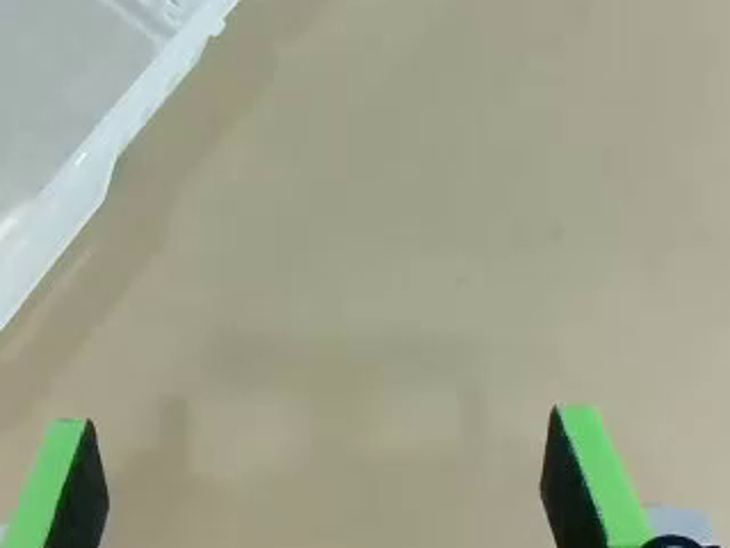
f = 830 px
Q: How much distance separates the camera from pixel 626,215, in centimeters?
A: Around 29.1cm.
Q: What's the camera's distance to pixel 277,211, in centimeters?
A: 26.3cm or so.
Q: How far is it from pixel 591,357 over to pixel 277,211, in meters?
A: Approximately 0.121m.
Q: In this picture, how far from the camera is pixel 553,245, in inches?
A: I'd say 11.2in.
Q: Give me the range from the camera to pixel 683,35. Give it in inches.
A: Its depth is about 11.9in.
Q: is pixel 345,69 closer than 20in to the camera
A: yes
